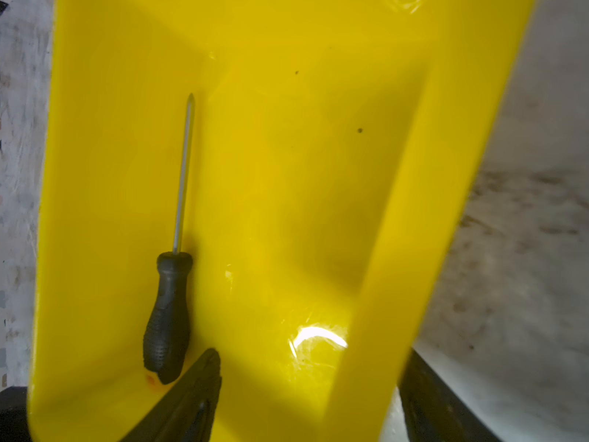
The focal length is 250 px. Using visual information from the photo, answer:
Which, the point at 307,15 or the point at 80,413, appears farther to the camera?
the point at 80,413

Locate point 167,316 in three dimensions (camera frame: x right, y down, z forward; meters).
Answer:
(-0.079, 0.056, 0.161)

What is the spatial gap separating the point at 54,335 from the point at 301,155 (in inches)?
6.46

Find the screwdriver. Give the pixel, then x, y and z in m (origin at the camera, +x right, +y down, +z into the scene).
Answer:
(169, 307), at (-0.078, 0.051, 0.161)

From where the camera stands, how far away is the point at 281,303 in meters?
0.137

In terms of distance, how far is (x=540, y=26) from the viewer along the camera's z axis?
7.9 cm

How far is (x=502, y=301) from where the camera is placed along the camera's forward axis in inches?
3.43

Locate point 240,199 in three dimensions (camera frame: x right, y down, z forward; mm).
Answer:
(-31, -12, 148)

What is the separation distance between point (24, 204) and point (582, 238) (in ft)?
2.054

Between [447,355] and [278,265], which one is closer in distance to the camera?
[447,355]

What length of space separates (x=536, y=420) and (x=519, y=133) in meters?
0.095

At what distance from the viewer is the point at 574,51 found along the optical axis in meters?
0.074

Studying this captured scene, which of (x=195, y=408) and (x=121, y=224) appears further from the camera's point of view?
(x=121, y=224)

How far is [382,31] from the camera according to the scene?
0.326 ft

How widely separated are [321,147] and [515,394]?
120 mm

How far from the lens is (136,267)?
0.164m

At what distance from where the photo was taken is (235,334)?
0.155 metres

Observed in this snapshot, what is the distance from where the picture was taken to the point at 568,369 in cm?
7.8
